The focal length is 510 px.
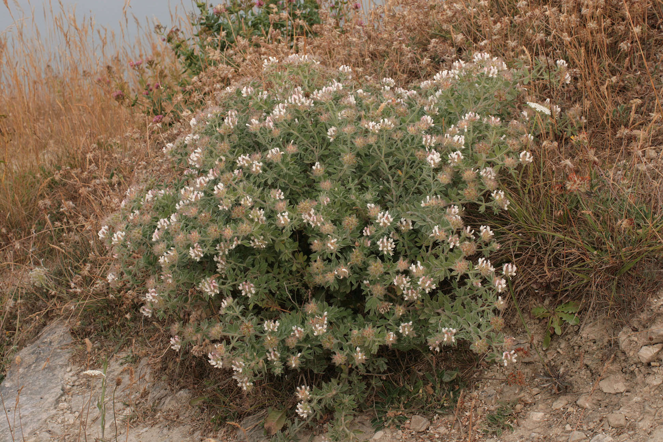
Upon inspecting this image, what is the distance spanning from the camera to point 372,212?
2.53 meters

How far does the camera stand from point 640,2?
12.4 feet

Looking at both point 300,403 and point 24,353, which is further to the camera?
point 24,353

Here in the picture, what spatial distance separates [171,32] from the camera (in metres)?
5.99

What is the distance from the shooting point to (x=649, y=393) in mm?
2367

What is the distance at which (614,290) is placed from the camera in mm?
2615

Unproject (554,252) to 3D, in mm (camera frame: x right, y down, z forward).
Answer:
(1242, 178, 2828)

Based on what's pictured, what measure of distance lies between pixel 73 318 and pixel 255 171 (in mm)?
2462

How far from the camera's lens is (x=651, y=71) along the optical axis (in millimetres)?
3770

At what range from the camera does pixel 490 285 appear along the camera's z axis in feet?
8.34

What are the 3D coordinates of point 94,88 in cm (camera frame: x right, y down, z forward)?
(-299, -167, 639)

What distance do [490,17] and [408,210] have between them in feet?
8.23

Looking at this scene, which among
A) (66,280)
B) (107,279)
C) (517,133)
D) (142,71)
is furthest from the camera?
(142,71)

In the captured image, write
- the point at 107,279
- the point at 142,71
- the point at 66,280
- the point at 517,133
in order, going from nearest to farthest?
the point at 517,133 → the point at 107,279 → the point at 66,280 → the point at 142,71

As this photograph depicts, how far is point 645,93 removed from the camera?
3596 mm

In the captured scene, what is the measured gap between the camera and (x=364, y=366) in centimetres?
271

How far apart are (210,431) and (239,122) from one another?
1.85m

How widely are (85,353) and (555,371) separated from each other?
3265mm

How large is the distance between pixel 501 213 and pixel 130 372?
2.26 metres

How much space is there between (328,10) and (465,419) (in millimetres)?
4527

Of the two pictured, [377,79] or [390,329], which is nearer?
[390,329]

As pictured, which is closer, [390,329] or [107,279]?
[390,329]

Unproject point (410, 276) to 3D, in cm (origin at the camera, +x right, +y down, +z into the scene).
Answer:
(40, 28, 256)
